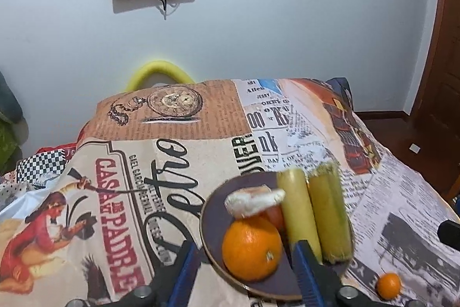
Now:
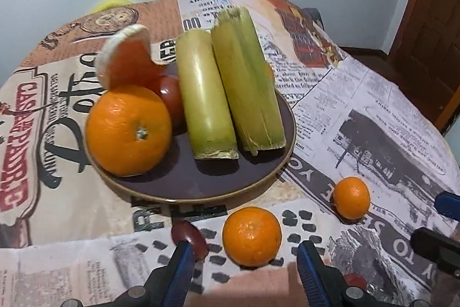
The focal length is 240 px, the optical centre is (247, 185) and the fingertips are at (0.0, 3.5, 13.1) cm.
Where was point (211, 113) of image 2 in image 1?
[309, 238]
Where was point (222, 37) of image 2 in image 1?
[319, 187]
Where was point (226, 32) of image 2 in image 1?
[323, 183]
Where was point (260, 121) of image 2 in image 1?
[338, 242]
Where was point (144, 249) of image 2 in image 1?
out of view
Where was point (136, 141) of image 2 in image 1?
[267, 262]
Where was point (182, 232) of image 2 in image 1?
out of view
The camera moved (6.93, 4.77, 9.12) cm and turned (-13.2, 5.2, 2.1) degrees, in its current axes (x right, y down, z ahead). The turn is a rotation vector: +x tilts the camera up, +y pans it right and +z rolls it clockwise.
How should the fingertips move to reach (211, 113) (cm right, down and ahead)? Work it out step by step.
In image 1: (309, 238)
Lens distortion: small
Without the rotation = (309, 238) rotated by (13.2, -5.2, -2.1) degrees = (286, 180)
Disparity in x = 286 − 211 = 75 px
Pixels from centre = 286 − 247 = 39 px
Depth = (focal length × move right − pixels from centre × move ahead) ÷ disparity = (240 × 6.93 − 39 × 9.12) ÷ 75 = (1663.2 − 355.68) ÷ 75 = 1307.52 ÷ 75 = 17.4 cm
Right of the camera ≈ -2.7 cm
Down from the camera ≈ -5.4 cm
From the fingertips = (right, down, depth) − fingertips = (-2.7, -5.4, 17.4) − (0.0, 3.5, 13.1) = (-2.7, -8.9, 4.3) cm
Is that point where the fingertips would close? no
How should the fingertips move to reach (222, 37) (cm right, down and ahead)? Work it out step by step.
In image 1: (319, 187)
Lens distortion: too large to triangulate
Depth by eye ≈ 14.6 cm
Right of the camera ≈ -1.8 cm
Down from the camera ≈ -10.4 cm
From the fingertips = (right, down, depth) − fingertips = (-1.8, -10.4, 14.6) − (0.0, 3.5, 13.1) = (-1.8, -13.9, 1.5) cm
Is that point where the fingertips would close? no
